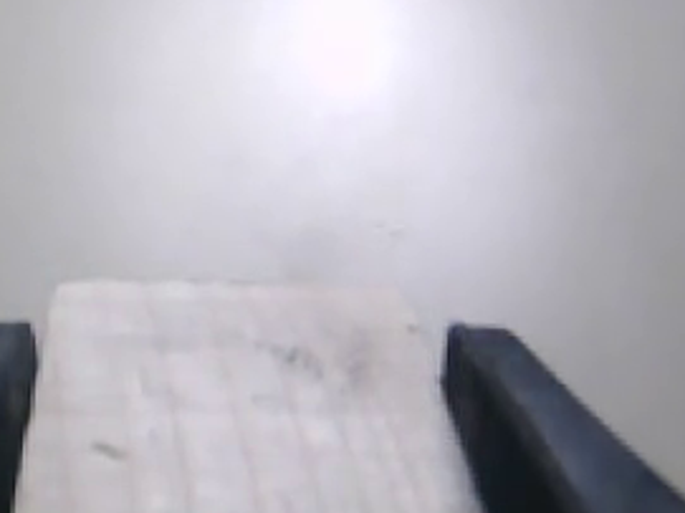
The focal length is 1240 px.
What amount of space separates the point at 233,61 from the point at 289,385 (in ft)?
1.635

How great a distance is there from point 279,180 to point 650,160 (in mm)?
165

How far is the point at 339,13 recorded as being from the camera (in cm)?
63.4

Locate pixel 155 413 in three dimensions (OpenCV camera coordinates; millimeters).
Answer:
(-15, 13, 102)

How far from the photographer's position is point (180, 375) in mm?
107

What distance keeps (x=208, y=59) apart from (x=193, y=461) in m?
0.515

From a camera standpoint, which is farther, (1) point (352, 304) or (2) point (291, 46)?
(2) point (291, 46)

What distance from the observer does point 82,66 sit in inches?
22.74

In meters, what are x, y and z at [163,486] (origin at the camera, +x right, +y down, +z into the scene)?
(-0.012, 0.016, 0.088)

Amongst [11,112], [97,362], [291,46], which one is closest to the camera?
[97,362]

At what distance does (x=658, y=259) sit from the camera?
1.679 ft

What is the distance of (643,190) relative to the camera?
545 mm

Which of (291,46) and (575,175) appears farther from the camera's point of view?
(291,46)

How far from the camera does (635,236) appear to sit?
1.711ft

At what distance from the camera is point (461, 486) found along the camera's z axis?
103 millimetres

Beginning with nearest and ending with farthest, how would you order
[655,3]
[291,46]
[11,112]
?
[11,112] → [291,46] → [655,3]

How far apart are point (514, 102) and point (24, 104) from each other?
0.228 metres

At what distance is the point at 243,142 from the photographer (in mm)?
544

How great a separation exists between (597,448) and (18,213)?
16.82 inches

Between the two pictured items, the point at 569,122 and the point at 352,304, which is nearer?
the point at 352,304

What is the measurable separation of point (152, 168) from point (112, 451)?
0.434 m

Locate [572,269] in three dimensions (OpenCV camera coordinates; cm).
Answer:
(9.0, 0.4, 50.3)

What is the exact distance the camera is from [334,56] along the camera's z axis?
60.2cm
